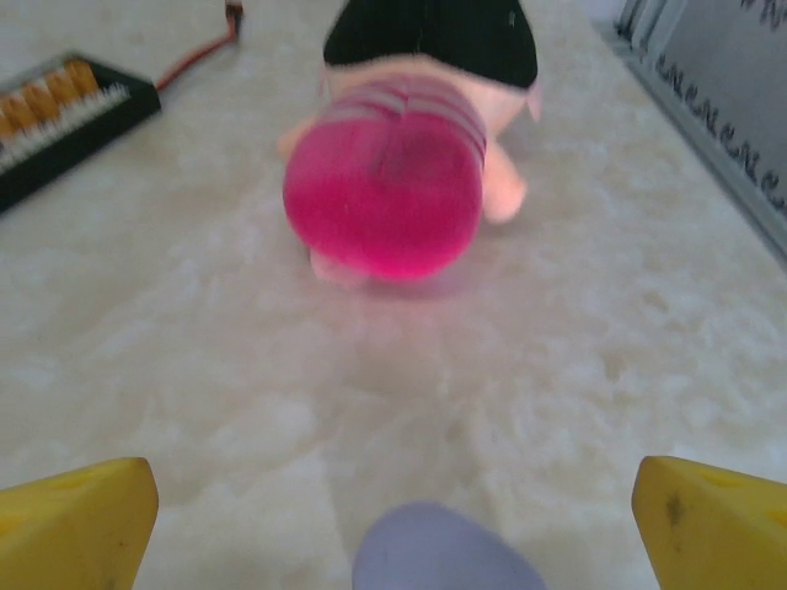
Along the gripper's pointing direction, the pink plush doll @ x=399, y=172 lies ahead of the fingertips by 11.6 centimetres.
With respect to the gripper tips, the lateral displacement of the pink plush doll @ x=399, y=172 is 0.2 centimetres right.
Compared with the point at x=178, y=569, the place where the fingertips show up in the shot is higher.
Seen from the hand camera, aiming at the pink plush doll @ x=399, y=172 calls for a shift up.
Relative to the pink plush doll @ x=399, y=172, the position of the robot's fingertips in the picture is lower.
